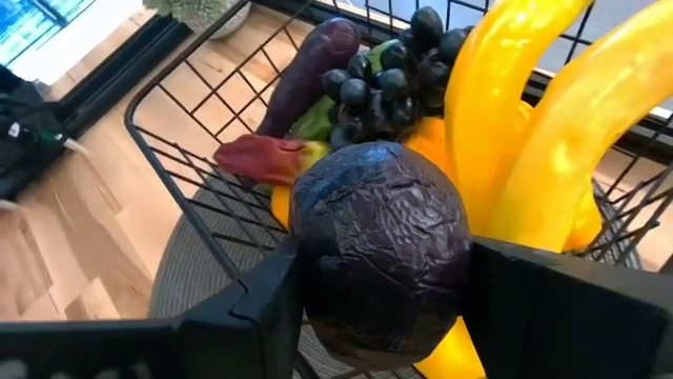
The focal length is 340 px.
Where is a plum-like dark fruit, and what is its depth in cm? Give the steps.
Position in the image: (334, 77)
Edges: (328, 96), (339, 69)
Size in the image = √((339 − 328)² + (96 − 69)²) = 29 px
Physical size ≈ 1.7 cm
Distance = focal length × physical size / size in the image = 340 × 1.7 / 29 = 19.9 cm
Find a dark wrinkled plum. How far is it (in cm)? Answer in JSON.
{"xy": [380, 231], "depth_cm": 8.3}
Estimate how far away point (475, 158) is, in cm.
17.1
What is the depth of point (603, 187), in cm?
23.8
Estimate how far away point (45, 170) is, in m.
0.45
